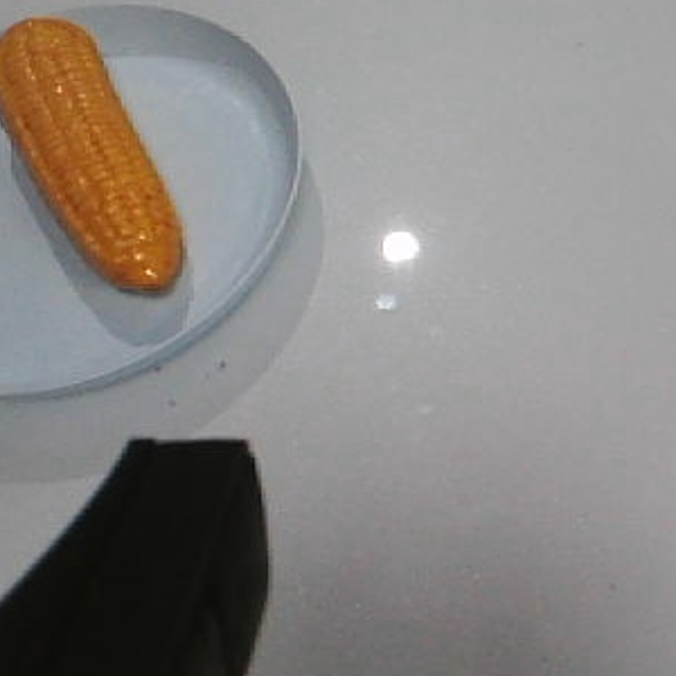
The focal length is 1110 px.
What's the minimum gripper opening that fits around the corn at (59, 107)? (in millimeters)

39 mm

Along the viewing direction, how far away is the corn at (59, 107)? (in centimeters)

42.0 cm

